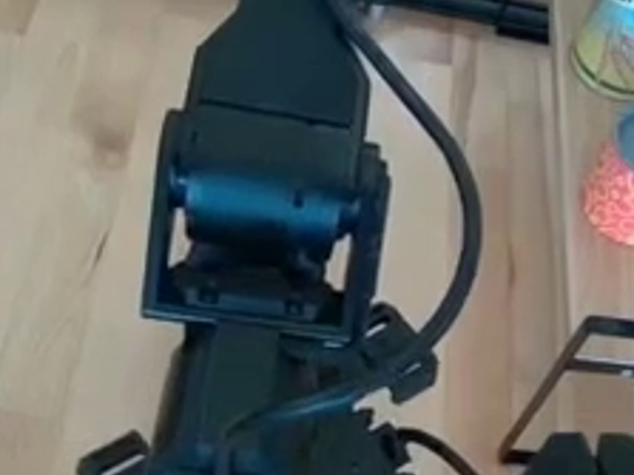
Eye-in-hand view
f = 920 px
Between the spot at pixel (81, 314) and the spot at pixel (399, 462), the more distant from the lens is the spot at pixel (81, 314).
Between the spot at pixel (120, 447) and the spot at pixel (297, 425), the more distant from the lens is the spot at pixel (120, 447).
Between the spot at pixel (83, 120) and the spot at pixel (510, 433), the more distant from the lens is the spot at pixel (83, 120).
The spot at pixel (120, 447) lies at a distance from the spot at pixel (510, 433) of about two hundred fifty-four millimetres.
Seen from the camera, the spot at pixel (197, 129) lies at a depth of three hundred twenty-eight millimetres.
